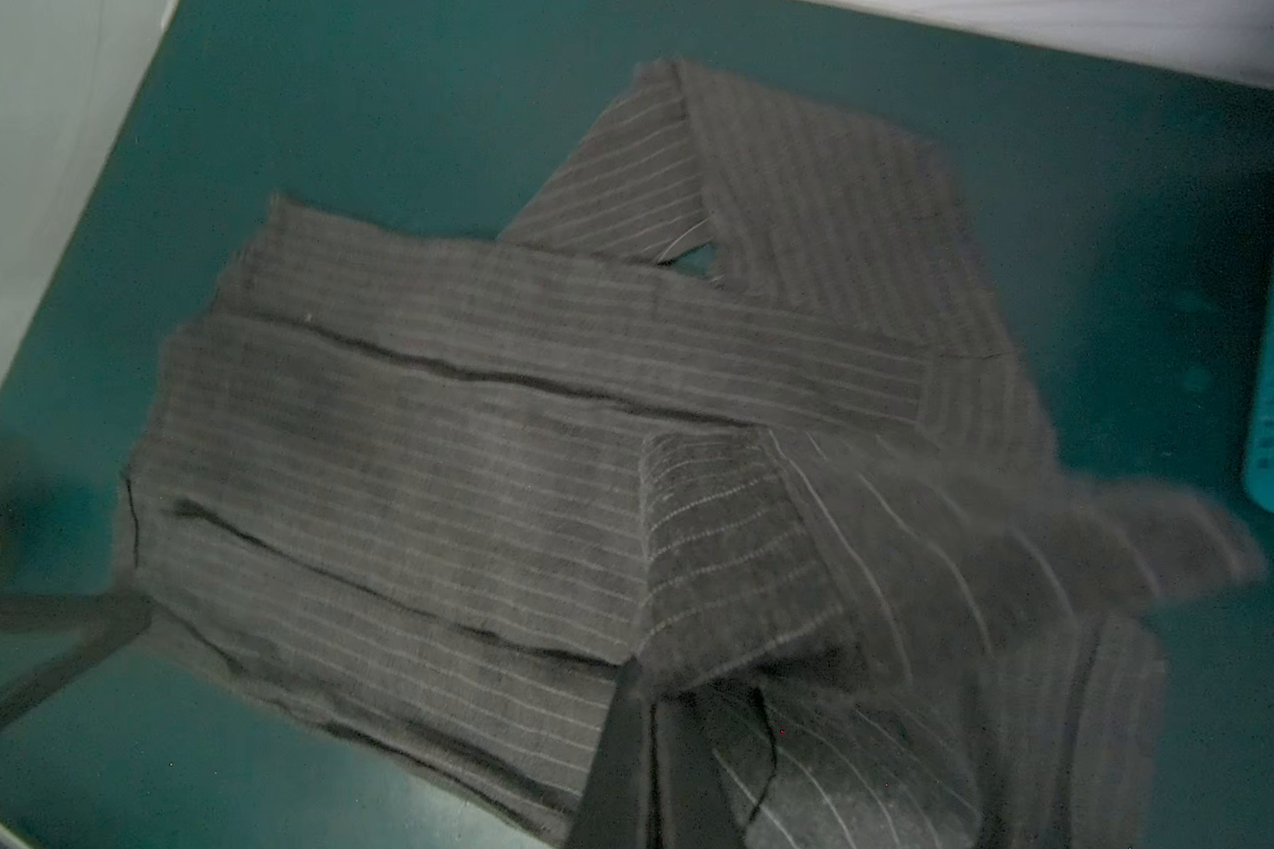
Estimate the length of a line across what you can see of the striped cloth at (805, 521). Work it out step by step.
True size ≈ 64.7 cm
Opposite edges: (229, 268), (1163, 678)
Size in the image = √((1163 − 229)² + (678 − 268)²) = 1020 px
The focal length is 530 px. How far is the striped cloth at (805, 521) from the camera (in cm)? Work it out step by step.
Distance from the camera = focal length × true size / size in the image = 530 × 64.7 / 1020 = 33.6 cm
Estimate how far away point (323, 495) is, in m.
0.375
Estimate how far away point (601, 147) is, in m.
0.382
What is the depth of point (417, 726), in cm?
33.7
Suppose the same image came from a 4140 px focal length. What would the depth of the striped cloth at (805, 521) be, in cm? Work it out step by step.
Distance from the camera = focal length × true size / size in the image = 4140 × 64.7 / 1020 = 262.6 cm
